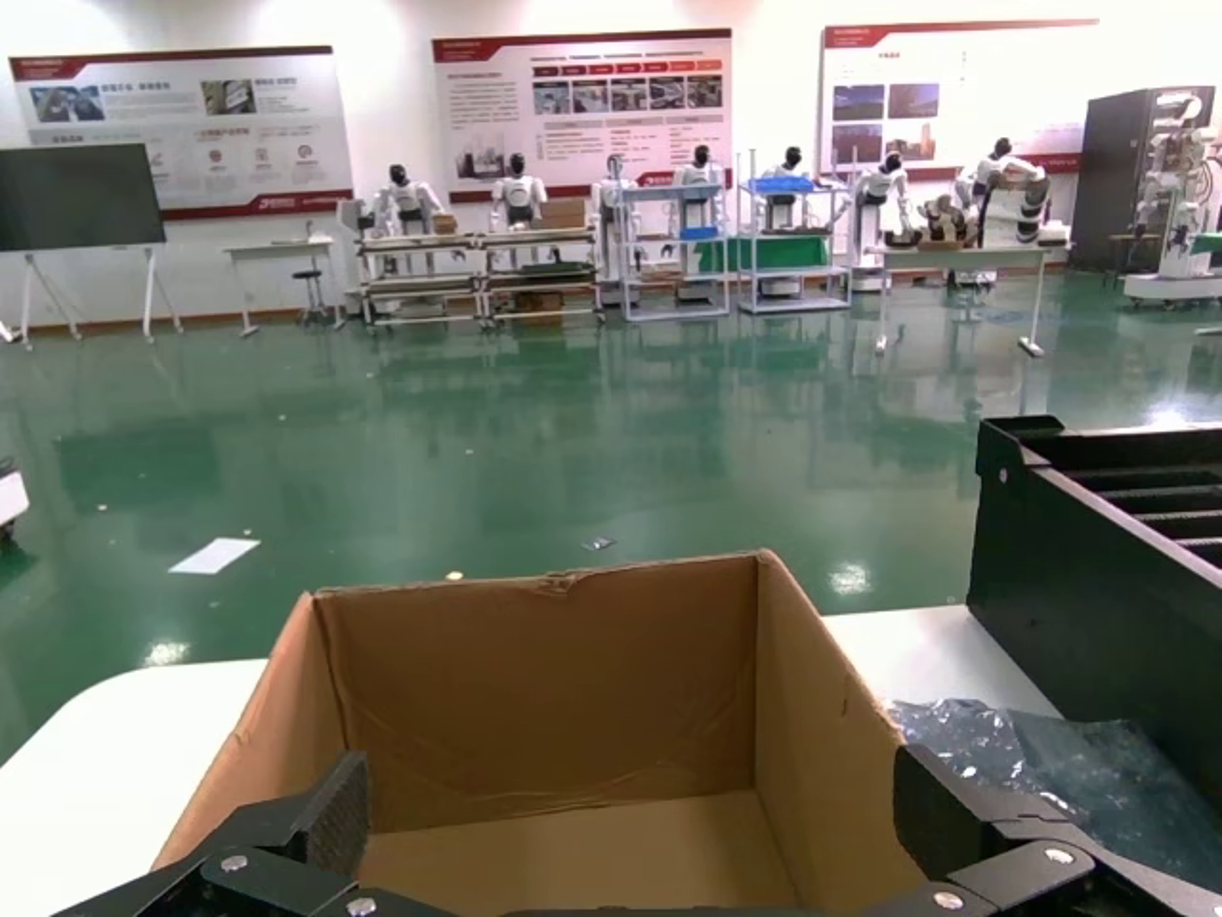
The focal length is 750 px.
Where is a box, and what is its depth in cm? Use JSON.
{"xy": [652, 734], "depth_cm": 42.8}
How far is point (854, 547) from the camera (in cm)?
251.3
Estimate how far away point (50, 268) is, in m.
6.170
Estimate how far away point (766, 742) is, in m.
0.414
